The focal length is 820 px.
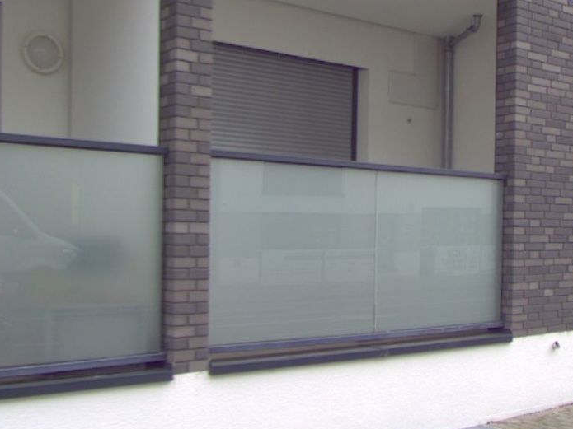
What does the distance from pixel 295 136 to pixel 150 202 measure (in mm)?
2893

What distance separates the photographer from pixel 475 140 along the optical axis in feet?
25.8

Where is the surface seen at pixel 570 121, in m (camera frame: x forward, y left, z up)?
(6.56, -2.34, 0.74)

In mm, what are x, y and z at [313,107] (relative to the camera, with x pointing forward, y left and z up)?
(7515, -260, 935)

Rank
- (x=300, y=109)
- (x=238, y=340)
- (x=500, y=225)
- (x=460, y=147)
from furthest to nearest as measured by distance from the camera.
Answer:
1. (x=460, y=147)
2. (x=300, y=109)
3. (x=500, y=225)
4. (x=238, y=340)

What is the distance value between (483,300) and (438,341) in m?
0.66

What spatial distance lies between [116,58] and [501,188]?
2.98m

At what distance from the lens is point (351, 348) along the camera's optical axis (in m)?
5.22

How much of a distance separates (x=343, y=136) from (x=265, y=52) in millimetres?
1072

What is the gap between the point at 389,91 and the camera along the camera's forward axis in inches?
307

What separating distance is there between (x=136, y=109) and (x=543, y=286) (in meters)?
3.42

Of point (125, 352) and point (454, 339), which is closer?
point (125, 352)

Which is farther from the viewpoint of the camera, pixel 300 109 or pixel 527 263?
pixel 300 109

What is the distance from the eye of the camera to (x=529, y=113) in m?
6.30

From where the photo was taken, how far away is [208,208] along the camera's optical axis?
15.5 feet

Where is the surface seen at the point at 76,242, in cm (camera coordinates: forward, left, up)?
(449, 110, -15)

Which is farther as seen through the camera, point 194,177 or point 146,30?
point 146,30

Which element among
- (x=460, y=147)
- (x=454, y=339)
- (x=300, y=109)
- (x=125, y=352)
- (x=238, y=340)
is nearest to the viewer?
(x=125, y=352)

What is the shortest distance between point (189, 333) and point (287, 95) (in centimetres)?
323

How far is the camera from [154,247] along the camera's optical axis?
15.6 ft

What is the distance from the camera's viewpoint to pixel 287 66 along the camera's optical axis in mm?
7378

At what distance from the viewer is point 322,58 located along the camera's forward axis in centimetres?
757

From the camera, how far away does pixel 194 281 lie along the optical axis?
4.69 m
